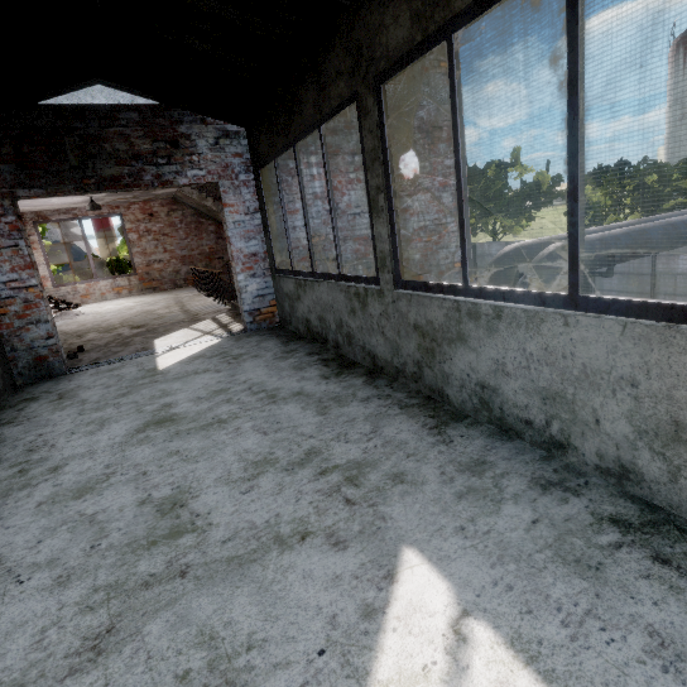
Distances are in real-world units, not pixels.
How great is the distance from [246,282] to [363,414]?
374cm

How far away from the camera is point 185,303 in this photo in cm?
1044

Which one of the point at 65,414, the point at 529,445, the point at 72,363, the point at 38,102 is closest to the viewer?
the point at 529,445

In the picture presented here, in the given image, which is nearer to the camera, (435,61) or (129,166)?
(129,166)

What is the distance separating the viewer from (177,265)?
1497 cm

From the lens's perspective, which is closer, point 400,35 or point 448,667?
point 448,667

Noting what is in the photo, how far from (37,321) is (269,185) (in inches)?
139

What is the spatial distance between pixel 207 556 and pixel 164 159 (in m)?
5.11

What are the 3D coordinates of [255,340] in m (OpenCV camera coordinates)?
(-1.23, -0.06, 5.64)

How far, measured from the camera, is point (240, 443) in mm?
2831

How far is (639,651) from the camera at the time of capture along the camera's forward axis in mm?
1256

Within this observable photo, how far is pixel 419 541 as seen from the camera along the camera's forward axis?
5.84 feet

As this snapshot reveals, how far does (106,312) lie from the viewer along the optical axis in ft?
35.7

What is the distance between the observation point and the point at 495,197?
28.1m

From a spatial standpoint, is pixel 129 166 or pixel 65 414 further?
pixel 129 166

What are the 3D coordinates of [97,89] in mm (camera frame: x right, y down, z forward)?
(-2998, -3113, 4790)

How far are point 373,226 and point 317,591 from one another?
2573 millimetres

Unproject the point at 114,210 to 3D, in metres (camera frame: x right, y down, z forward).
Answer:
(-7.91, -4.62, 13.74)

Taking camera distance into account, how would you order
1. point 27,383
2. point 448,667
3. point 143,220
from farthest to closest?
1. point 143,220
2. point 27,383
3. point 448,667

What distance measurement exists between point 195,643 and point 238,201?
17.7 ft

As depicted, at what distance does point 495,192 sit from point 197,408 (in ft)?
93.7

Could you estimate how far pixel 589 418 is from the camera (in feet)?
6.47

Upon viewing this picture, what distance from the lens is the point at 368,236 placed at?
6.82 metres
